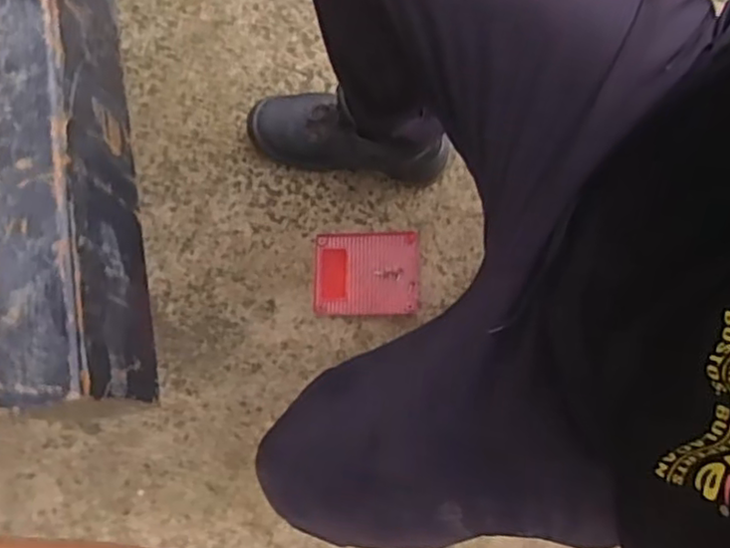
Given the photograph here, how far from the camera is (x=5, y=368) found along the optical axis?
0.417 meters

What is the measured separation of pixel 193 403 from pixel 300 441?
323 mm

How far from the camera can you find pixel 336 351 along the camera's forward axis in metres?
0.913

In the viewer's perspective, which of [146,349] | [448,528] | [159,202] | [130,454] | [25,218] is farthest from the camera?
[159,202]

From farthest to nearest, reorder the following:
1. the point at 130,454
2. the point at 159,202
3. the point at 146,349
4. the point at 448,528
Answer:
1. the point at 159,202
2. the point at 130,454
3. the point at 448,528
4. the point at 146,349

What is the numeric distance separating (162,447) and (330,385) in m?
0.371

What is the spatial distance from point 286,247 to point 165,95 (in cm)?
32.9

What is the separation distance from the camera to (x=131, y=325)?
19.36 inches

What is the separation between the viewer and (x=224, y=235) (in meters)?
0.968

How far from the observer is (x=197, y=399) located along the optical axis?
2.997ft

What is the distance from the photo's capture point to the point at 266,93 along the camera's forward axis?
3.346ft

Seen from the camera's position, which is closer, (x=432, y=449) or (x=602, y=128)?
(x=602, y=128)

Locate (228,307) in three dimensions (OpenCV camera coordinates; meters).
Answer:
(-0.195, 0.048, 0.940)

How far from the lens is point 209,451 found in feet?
2.938

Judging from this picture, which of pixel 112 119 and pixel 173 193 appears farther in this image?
pixel 173 193

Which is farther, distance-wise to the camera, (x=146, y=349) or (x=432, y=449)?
(x=432, y=449)

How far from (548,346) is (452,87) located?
0.716 ft

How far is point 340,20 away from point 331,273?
0.439m

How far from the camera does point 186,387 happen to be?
36.11 inches

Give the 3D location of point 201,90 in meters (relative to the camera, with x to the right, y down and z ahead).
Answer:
(-0.257, -0.290, 1.034)

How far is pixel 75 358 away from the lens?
1.352ft

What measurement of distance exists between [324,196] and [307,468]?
1.499 ft

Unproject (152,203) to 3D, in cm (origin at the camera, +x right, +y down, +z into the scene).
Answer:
(-32.2, -10.6, 99.4)
